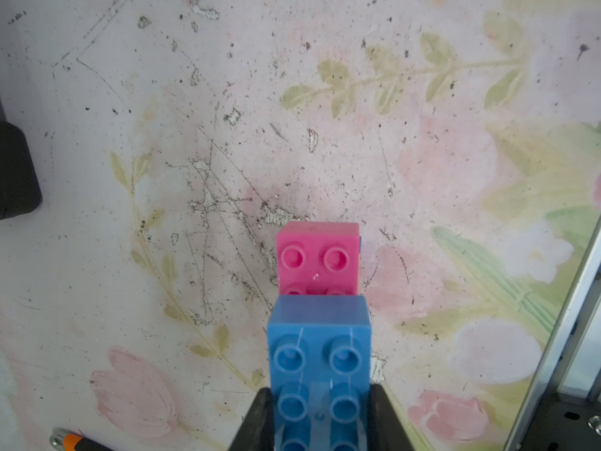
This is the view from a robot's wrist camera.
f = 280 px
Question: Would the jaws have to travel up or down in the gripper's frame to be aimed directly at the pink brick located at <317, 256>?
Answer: Up.

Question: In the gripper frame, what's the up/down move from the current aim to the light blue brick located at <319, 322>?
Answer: Up by 0.031 m.

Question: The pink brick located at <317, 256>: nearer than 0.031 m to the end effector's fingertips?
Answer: No.

